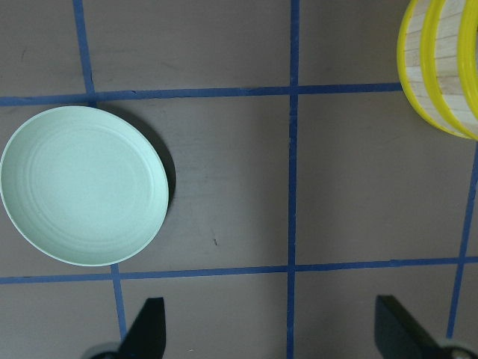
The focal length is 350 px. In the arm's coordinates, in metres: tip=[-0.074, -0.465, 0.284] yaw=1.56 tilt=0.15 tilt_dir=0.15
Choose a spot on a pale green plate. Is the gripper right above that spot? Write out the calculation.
Pale green plate: pixel (84, 182)
Going straight down, the gripper lands at: (245, 168)
Gap right in the picture ≈ -0.201 m
Gap up in the picture ≈ -0.015 m
Picture right, in the arm's axes = (cos(yaw), sin(yaw)) = (cos(1.56), sin(1.56)) = (0.011, 1.000)
Picture up, in the arm's axes = (-sin(yaw), cos(yaw)) = (-1.000, 0.011)
Move = gap right · picture right + gap up · picture up = -0.201 · (0.011, 1.000) + (-0.015) · (-1.000, 0.011) = (0.013, -0.201) m
Target = tip + move = (-0.074, -0.465) + (0.013, -0.201) = (-0.061, -0.666) m
Length of the move = √(0.013² + (-0.201)²) = 0.201 m
Lined up (within 0.02 m)? 0.201 ≥ 0.02, so no
